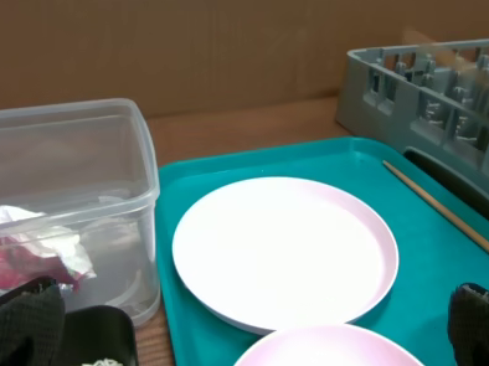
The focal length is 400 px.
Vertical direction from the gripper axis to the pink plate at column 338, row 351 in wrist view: down
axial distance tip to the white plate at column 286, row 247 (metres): 0.215
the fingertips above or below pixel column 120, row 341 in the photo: above
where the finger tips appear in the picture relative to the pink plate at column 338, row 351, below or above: above
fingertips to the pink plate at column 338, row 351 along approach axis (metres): 0.089
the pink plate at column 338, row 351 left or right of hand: right
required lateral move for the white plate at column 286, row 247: right
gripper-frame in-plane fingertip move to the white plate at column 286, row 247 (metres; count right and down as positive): (0.025, 0.158)
